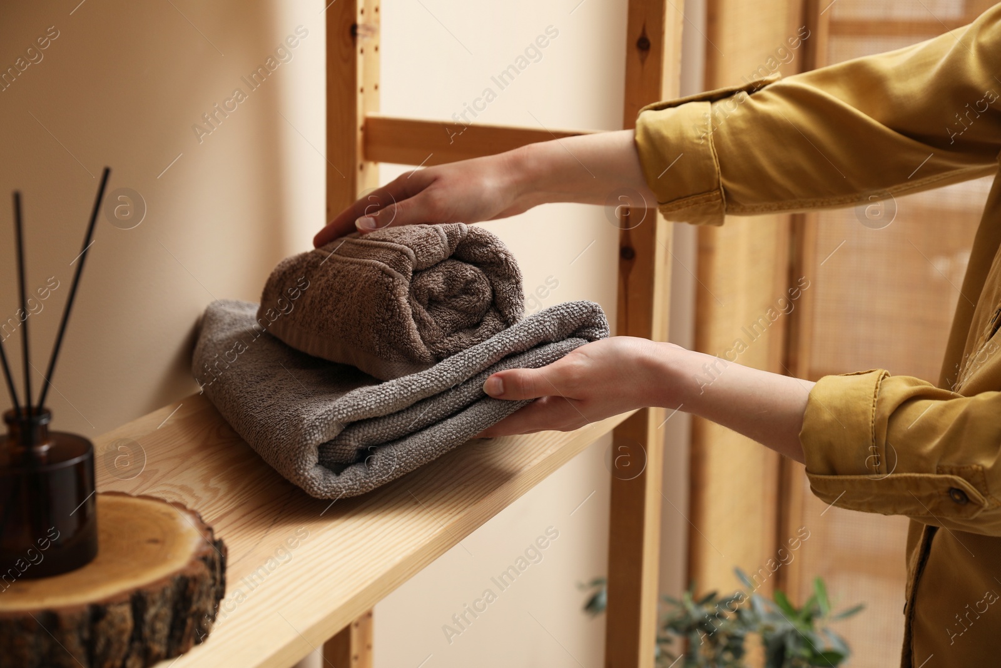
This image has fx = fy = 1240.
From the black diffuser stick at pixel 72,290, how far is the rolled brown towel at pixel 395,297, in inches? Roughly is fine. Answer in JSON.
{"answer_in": 12}
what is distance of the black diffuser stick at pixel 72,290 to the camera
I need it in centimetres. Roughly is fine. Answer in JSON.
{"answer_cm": 69}
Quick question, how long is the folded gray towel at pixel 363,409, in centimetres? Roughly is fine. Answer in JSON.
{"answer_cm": 30}
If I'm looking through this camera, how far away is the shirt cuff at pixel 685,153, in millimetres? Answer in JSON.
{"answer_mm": 1116}
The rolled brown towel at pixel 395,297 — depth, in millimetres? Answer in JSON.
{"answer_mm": 944}
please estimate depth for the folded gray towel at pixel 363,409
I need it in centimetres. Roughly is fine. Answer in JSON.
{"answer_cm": 90}
